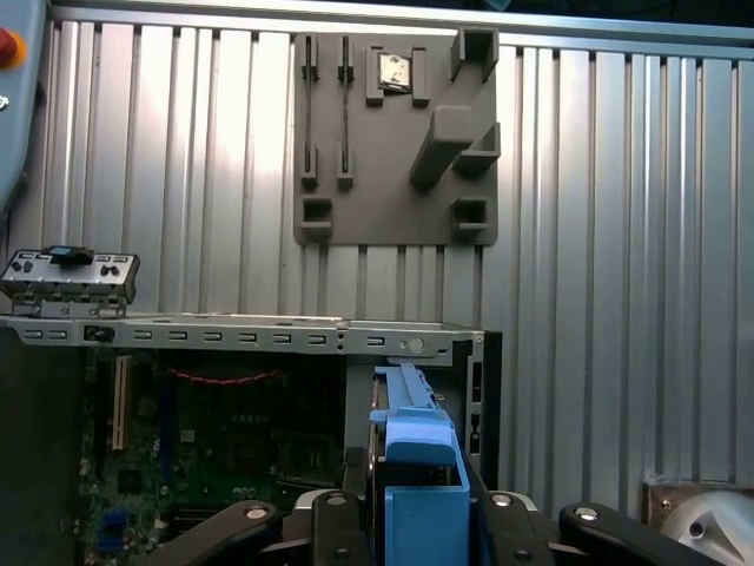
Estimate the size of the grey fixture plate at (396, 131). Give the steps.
Actual size ≈ 21.5 cm
Opposite edges: (397, 34), (397, 245)
Apparent size = 245 - 34 = 211 px
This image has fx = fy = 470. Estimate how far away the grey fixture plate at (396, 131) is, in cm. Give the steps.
Depth = focal length * actual size / apparent size = 470 * 21.5 / 211 = 47.9 cm
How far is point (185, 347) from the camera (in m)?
0.294
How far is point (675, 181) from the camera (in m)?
0.493
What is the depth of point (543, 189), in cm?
48.5
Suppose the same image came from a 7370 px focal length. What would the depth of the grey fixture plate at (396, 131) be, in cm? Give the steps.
Depth = focal length * actual size / apparent size = 7370 * 21.5 / 211 = 751.0 cm
